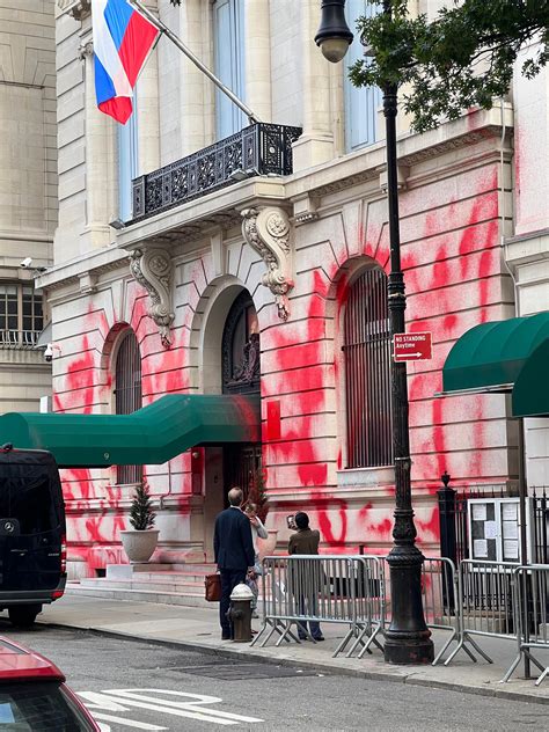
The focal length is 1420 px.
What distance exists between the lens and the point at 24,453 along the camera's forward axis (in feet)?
67.7

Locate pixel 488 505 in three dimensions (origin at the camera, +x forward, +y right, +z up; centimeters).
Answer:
(1927, 291, -190)

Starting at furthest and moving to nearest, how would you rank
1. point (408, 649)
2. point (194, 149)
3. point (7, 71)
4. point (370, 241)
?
point (7, 71) → point (194, 149) → point (370, 241) → point (408, 649)

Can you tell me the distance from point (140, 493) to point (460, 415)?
9.84 metres

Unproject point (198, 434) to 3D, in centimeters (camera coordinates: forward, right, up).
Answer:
(2698, -145, -131)

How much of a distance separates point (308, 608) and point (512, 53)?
22.9 feet

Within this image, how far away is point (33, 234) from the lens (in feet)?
143

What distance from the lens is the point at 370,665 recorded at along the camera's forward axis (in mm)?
15320

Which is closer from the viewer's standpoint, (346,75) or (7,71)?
(346,75)

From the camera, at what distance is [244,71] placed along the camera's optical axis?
2812 centimetres

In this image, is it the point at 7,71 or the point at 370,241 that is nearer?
the point at 370,241

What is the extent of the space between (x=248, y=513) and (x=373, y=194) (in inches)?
244

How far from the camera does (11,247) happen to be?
4319cm

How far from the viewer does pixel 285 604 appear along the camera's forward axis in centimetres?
1742

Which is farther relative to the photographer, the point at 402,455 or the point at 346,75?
the point at 346,75

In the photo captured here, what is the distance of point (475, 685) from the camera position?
13609 millimetres

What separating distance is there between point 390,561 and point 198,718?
13.6 ft

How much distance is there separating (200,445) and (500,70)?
14683 mm

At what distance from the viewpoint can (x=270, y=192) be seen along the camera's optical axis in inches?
1008

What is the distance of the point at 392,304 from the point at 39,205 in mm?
29280

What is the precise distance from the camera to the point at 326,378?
25047 millimetres

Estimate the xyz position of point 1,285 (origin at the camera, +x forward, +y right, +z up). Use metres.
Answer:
(43.66, -8.41, 2.48)

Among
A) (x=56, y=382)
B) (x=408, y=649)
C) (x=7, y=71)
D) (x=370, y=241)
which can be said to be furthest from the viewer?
(x=7, y=71)
